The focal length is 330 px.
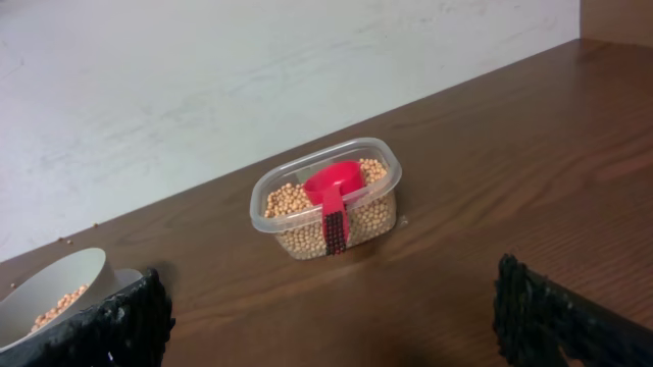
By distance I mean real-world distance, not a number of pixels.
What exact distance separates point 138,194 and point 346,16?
49.3cm

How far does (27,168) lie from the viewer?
0.570 meters

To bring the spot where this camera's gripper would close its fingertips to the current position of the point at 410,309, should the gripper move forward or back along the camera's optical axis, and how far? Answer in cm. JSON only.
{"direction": "forward", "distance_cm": 17.6}

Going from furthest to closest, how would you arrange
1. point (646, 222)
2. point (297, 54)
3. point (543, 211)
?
1. point (297, 54)
2. point (543, 211)
3. point (646, 222)

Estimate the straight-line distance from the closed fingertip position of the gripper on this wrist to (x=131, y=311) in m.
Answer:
0.049

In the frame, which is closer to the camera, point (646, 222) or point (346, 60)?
point (646, 222)

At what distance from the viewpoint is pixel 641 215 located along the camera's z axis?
27.0cm

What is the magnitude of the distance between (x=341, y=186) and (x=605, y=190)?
244 mm

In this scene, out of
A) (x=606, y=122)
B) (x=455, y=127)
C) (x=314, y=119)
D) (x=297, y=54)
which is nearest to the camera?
(x=606, y=122)

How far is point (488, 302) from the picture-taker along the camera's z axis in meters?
0.253

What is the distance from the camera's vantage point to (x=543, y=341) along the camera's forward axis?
6.8cm

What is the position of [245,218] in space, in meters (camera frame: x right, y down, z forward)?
(-0.112, 0.053, 0.476)

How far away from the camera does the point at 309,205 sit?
357mm

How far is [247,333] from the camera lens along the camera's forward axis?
306 millimetres

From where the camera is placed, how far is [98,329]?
0.071m

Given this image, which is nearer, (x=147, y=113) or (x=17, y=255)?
(x=147, y=113)

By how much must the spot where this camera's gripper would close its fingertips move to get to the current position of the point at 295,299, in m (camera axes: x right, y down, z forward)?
(-0.027, 0.079, 0.227)

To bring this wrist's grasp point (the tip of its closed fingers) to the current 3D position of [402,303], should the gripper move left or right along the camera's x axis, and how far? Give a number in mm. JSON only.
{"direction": "right", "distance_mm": 67}

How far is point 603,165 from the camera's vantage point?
0.328 metres

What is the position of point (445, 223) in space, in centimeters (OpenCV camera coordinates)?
(12.4, 4.3, 33.6)

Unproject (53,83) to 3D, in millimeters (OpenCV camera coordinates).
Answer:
(-425, -155, 516)

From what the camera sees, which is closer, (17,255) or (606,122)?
(606,122)

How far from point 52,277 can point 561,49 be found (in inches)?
32.92

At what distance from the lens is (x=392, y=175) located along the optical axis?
312mm

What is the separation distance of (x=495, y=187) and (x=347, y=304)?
0.668 feet

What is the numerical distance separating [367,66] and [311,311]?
429mm

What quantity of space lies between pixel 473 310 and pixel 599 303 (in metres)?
0.081
